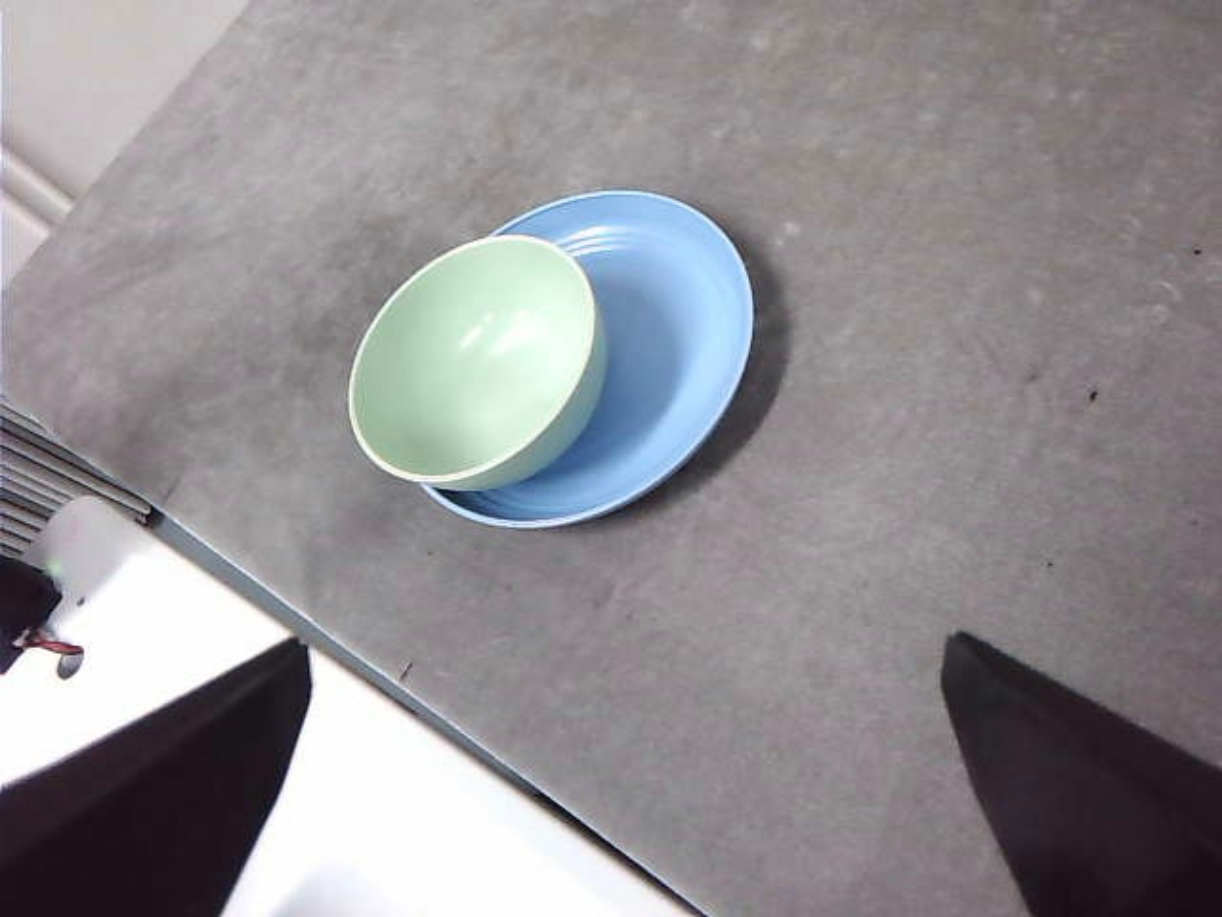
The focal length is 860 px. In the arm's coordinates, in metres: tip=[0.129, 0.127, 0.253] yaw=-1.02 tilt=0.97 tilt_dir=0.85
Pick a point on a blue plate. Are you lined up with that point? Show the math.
Blue plate: at (669, 276)
Where the gripper would land if lowered vertically: (885, 852)
Gap right in the image: about -0.068 m
Gap up in the image: about 0.278 m
Image right, in the arm's axes = (cos(yaw), sin(yaw)) = (cos(-1.02), sin(-1.02)) = (0.523, -0.852)
Image up, in the arm's axes = (-sin(yaw), cos(yaw)) = (0.852, 0.523)
Move = gap right * image right + gap up * image up = -0.068 * (0.523, -0.852) + 0.278 * (0.852, 0.523) = (0.201, 0.203) m
New position = tip + move = (0.129, 0.127) + (0.201, 0.203) = (0.330, 0.330) m
Length of the move = sqrt(0.201^2 + 0.203^2) = 0.286 m
Lined up (within 0.02 m)? 0.286 >= 0.02, so no
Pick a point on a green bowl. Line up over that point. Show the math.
Green bowl: at (482, 362)
Where the gripper would land if lowered vertically: (885, 852)
Gap right in the image: about -0.177 m
Gap up in the image: about 0.250 m
Image right, in the arm's axes = (cos(yaw), sin(yaw)) = (cos(-1.02), sin(-1.02)) = (0.523, -0.852)
Image up, in the arm's axes = (-sin(yaw), cos(yaw)) = (0.852, 0.523)
Move = gap right * image right + gap up * image up = -0.177 * (0.523, -0.852) + 0.250 * (0.852, 0.523) = (0.120, 0.282) m
New position = tip + move = (0.129, 0.127) + (0.120, 0.282) = (0.249, 0.409) m
Length of the move = sqrt(0.120^2 + 0.282^2) = 0.306 m
Lined up already (within 0.02 m)? 0.306 >= 0.02, so no
